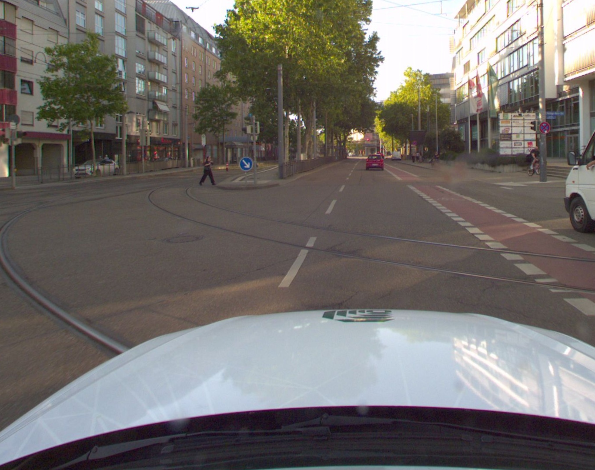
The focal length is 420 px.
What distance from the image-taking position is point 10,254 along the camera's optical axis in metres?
7.70

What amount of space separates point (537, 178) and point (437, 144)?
98.0 feet

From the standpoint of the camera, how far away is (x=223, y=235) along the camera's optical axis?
28.1 feet

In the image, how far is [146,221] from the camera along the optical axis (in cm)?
1066

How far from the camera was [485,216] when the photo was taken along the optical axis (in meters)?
9.70

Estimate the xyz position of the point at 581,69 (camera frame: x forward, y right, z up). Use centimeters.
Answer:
(2894, 2241, 1252)

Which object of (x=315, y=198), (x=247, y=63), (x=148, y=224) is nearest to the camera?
(x=148, y=224)

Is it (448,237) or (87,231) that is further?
(87,231)

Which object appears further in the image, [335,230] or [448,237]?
[335,230]

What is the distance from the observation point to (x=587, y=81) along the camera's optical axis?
3124 cm

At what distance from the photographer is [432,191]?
16049mm

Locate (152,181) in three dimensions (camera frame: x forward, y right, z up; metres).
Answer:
(27.90, -8.97, 3.49)

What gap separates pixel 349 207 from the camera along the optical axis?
1190cm

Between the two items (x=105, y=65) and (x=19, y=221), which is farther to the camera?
(x=105, y=65)

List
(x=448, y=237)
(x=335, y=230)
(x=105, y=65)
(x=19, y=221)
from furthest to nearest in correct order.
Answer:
(x=105, y=65) → (x=19, y=221) → (x=335, y=230) → (x=448, y=237)

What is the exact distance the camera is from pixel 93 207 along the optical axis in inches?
552

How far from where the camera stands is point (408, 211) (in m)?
10.6

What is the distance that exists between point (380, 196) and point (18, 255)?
405 inches

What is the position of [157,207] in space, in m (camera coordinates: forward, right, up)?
(13.45, -4.12, 0.89)

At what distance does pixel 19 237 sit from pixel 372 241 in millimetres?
6942

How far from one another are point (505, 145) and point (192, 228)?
2565 cm

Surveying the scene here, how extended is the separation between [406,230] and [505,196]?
8132mm

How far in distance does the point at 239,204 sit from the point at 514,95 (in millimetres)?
42696
